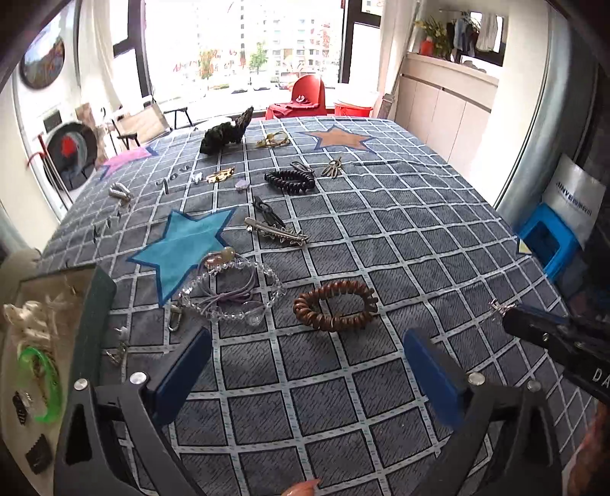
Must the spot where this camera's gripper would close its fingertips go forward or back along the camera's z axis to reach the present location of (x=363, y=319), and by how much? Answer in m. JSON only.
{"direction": "forward", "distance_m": 0.035}

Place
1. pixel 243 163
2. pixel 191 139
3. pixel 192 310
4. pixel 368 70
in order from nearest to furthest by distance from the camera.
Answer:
1. pixel 192 310
2. pixel 243 163
3. pixel 191 139
4. pixel 368 70

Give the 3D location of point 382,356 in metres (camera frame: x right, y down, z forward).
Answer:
(0.054, 0.068, 0.154)

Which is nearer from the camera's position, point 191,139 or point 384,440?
point 384,440

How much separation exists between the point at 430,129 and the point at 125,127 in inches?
86.55

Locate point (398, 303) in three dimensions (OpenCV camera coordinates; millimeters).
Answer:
(75, 35, 183)

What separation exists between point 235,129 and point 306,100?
1.529 meters

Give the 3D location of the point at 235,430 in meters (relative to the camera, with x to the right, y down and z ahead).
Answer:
(-0.047, 0.109, 0.118)

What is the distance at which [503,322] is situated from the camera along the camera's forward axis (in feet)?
0.387

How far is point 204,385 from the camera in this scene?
0.136 metres

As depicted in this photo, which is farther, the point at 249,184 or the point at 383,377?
the point at 249,184

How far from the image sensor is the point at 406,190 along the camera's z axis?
0.969 ft

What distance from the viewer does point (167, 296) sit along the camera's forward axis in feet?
0.587

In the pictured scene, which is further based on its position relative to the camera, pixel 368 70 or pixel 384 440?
pixel 368 70

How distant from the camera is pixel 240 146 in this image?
14.69 inches

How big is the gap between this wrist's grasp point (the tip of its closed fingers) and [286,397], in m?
0.056

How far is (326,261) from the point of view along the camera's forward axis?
0.210 meters

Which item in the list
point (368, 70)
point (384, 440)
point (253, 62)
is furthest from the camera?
point (368, 70)

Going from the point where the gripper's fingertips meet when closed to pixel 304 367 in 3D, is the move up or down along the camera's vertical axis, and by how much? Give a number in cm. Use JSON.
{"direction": "down", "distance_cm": 3.7}

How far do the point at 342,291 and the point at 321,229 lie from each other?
83mm

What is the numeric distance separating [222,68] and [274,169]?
1.961m

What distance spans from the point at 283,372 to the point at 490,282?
22.4 cm

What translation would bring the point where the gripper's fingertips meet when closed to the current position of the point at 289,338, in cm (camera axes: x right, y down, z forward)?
(-1.3, 2.1, 3.3)

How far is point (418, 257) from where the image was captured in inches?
8.53

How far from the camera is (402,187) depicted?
0.302 meters

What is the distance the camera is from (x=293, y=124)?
45.8 cm

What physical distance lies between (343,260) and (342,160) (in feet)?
0.661
